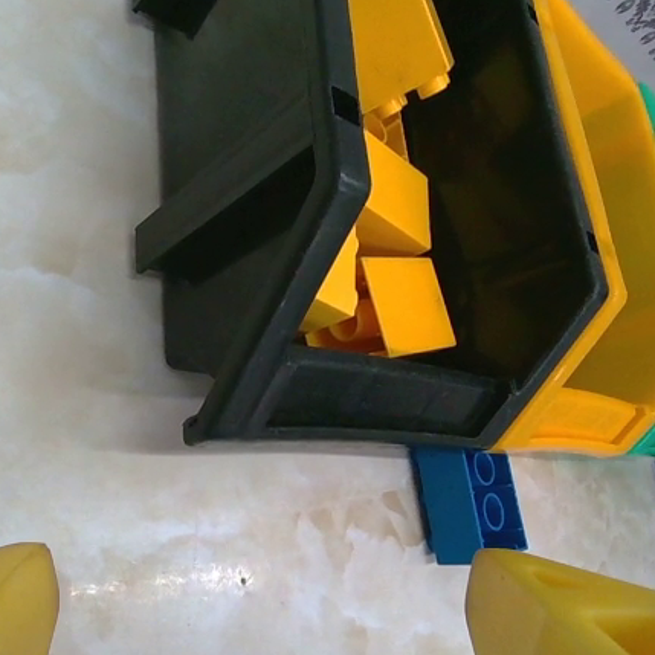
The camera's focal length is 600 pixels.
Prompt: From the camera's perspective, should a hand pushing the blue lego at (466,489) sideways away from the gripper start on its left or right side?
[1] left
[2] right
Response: [1]

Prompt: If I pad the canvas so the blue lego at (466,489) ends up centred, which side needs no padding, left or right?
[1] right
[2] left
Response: [2]

